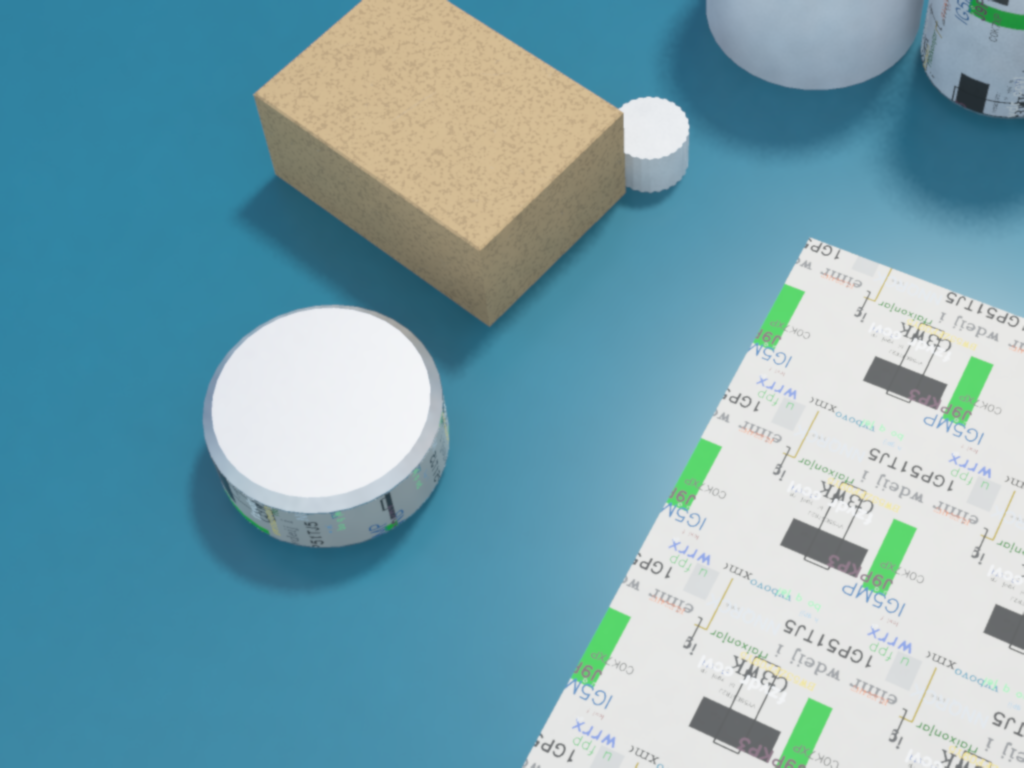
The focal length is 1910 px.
What's the distance to the box at [445, 147] from the camera position? Tell me briefly.
Answer:
Maybe 70.5 centimeters.
camera to the cap at [654, 144] distance pls
Tell me briefly.
Answer:
Somewhere near 73.7 centimeters.
What's the z-distance of the can at [327, 426] from the camera? Tell me briefly.
Answer:
About 66.5 centimeters from the camera.
From the viewpoint of this shot, is the point at [20, 641] under 100 centimeters away? (Y/N)
Answer:
Y
how far away is the point at [739, 610] from the camera in this shot
Tell me briefly.
Answer:
Somewhere near 65.8 centimeters.
distance from camera to the point at [393, 41]? Tell me briefly.
Answer:
About 73.3 centimeters.
Q: distance between the box at [445, 147] and the point at [498, 612]? Tell me briefly.
Answer:
Straight line: 17.3 centimeters.
Estimate depth: the point at [755, 271]. Tell me briefly.
Answer:
Maybe 73.0 centimeters.
